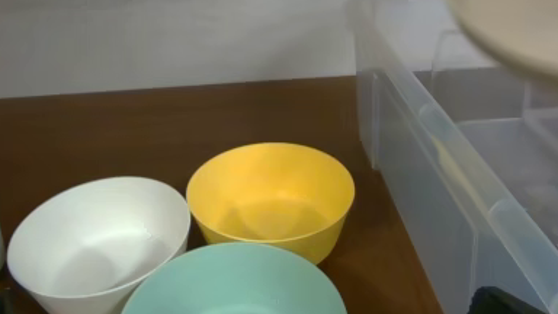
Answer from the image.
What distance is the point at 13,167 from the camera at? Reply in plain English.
Seen from the camera, the point at 13,167 lies at a depth of 0.463 metres.

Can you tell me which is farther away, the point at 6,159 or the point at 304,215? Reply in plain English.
As for the point at 6,159 and the point at 304,215, the farther away is the point at 6,159.

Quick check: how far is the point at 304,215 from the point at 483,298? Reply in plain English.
Between the point at 304,215 and the point at 483,298, the distance is 0.289 metres.

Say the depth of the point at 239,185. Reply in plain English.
The camera sees the point at 239,185 at a depth of 0.388 metres.

